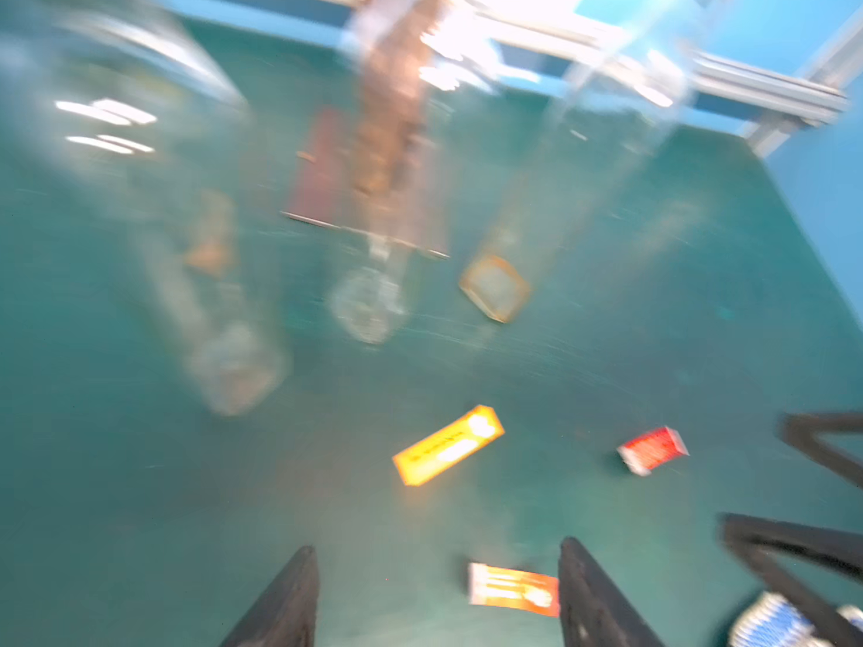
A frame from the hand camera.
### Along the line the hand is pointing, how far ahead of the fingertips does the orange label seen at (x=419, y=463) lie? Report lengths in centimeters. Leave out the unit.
14.5

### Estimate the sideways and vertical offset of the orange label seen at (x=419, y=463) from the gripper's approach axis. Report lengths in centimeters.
1.3 to the left, 11.8 down

